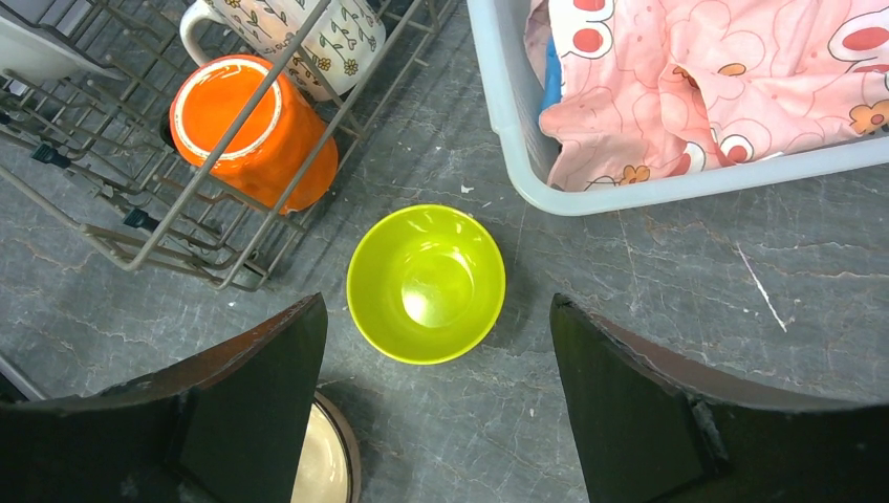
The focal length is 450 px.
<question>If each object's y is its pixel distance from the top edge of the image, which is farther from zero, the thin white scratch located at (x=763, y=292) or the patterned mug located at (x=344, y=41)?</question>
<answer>The thin white scratch.</answer>
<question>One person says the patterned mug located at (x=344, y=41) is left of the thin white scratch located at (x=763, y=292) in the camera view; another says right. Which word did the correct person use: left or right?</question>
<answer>Left.</answer>
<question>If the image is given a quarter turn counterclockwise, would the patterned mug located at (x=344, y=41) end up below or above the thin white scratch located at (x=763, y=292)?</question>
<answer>Below.</answer>
